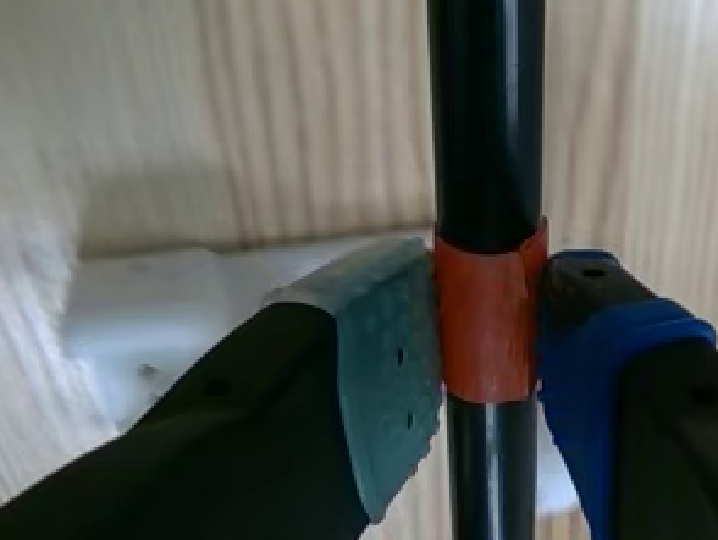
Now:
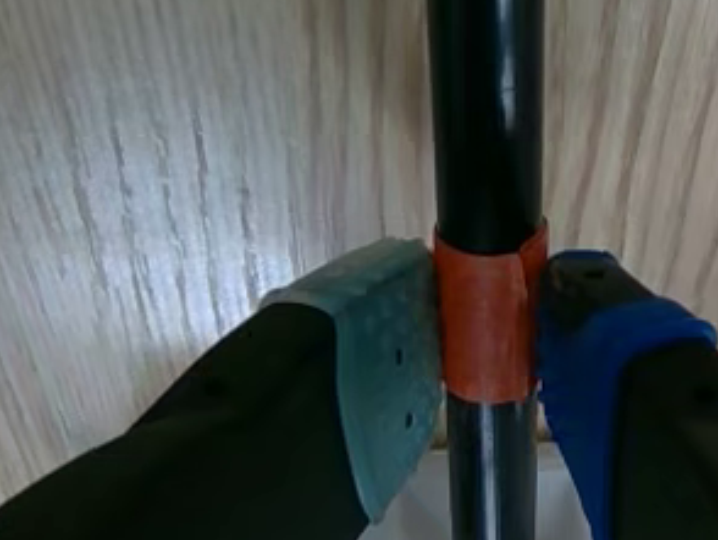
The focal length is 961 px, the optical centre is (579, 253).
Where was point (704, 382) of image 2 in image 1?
on the gripper
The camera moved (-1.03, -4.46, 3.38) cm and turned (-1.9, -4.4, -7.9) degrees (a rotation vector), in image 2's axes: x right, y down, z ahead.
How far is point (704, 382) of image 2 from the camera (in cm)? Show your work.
Match in image 1: it moves with the camera, so can't triangulate
Estimated depth ~ 8.4 cm
